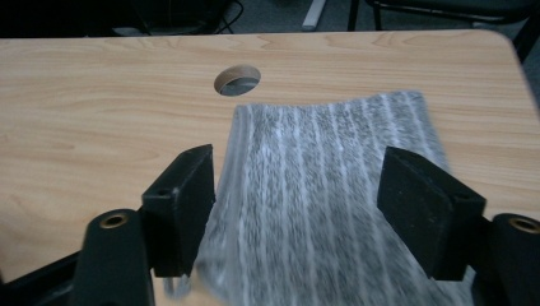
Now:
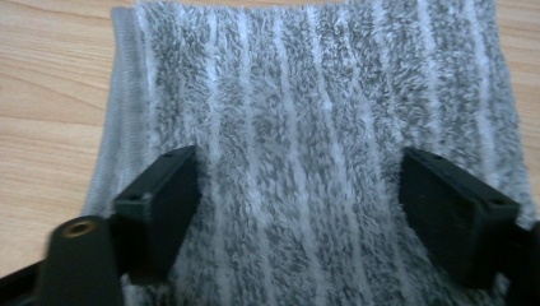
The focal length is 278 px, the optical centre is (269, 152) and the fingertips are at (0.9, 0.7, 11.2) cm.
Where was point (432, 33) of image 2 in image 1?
[390, 110]
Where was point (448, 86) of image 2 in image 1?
[403, 133]
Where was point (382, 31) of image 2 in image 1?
[367, 112]
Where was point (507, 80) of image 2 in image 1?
[433, 132]
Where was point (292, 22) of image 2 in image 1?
[321, 111]
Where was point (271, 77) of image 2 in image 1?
[310, 137]
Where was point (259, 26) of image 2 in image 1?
[304, 114]
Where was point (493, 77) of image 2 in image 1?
[425, 129]
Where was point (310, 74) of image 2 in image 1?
[331, 136]
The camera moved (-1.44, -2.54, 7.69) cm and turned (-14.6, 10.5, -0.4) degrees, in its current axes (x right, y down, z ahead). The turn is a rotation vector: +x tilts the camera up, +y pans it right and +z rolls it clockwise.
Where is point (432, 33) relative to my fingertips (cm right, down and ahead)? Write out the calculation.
Match in image 1: (390, 110)
Lens distortion: small
With the camera's turn undone = (390, 110) rotated by (14.6, -10.5, 0.4) degrees = (340, 39)
Parallax in x = 340 − 432 = -92 px
Pixels from centre = 340 − 269 = 71 px
Depth = (focal length × move right − pixels from centre × move ahead) ÷ parallax = (278 × (-1.44) − 71 × 7.69) ÷ (-92) = (-400.32 − 545.99) ÷ (-92) = -946.31 ÷ (-92) = 10.3 cm
Right of the camera = (x − centre x) × depth ÷ focal length = (432 − 269) × 10.3 ÷ 278 = 6.0 cm
Down from the camera = (y − centre y) × depth ÷ focal length = (33 − 152) × 10.3 ÷ 278 = -4.4 cm
Offset = (right, down, depth) − fingertips = (6.0, -4.4, 10.3) − (0.9, 0.7, 11.2) = (5.1, -5.1, -0.9) cm
Is that point where the fingertips would close? no
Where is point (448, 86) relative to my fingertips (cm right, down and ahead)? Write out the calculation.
Match in image 1: (403, 133)
Lens distortion: small
With the camera's turn undone = (403, 133) rotated by (14.6, -10.5, 0.4) degrees = (350, 63)
Parallax in x = 350 − 448 = -98 px
Pixels from centre = 350 − 269 = 81 px
Depth = (focal length × move right − pixels from centre × move ahead) ÷ parallax = (278 × (-1.44) − 81 × 7.69) ÷ (-98) = (-400.32 − 622.89) ÷ (-98) = -1023.21 ÷ (-98) = 10.4 cm
Right of the camera = (x − centre x) × depth ÷ focal length = (448 − 269) × 10.4 ÷ 278 = 6.7 cm
Down from the camera = (y − centre y) × depth ÷ focal length = (86 − 152) × 10.4 ÷ 278 = -2.5 cm
Offset = (right, down, depth) − fingertips = (6.7, -2.5, 10.4) − (0.9, 0.7, 11.2) = (5.8, -3.2, -0.8) cm
Is that point where the fingertips would close? no
